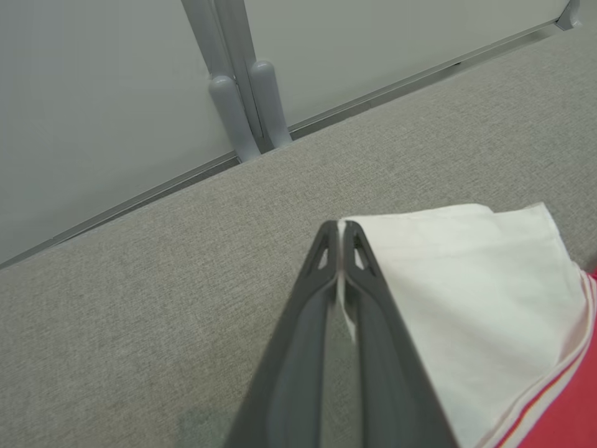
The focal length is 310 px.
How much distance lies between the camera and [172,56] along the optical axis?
0.40 meters

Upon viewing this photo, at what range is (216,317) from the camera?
18.1 centimetres

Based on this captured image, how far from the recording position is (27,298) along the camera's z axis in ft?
0.68

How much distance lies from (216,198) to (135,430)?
0.14m

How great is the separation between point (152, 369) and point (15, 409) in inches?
3.00

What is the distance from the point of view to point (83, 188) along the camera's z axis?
1.635 ft

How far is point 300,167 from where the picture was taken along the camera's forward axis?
0.796 feet

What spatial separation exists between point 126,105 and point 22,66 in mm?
112

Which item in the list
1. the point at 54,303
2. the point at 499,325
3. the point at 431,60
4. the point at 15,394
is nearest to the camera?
the point at 499,325

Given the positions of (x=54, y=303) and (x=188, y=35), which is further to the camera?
(x=188, y=35)

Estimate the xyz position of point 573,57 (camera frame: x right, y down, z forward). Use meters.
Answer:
(0.302, -0.184, 0.288)

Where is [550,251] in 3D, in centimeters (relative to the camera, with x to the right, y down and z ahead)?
(15.3, 1.7, 16.7)

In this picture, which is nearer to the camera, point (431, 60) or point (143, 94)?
point (143, 94)

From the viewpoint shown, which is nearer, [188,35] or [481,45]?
[188,35]

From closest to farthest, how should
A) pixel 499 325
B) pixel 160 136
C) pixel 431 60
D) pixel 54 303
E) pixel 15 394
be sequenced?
pixel 499 325
pixel 15 394
pixel 54 303
pixel 160 136
pixel 431 60

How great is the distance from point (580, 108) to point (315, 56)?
0.39m

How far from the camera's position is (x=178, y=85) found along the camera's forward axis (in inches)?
17.22

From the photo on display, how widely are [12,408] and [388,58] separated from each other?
0.67 meters

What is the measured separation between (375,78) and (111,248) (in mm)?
569

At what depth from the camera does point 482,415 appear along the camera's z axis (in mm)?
136

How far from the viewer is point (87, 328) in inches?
7.42

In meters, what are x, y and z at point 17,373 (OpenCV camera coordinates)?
(-0.158, 0.084, 0.179)

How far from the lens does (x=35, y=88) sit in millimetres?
361
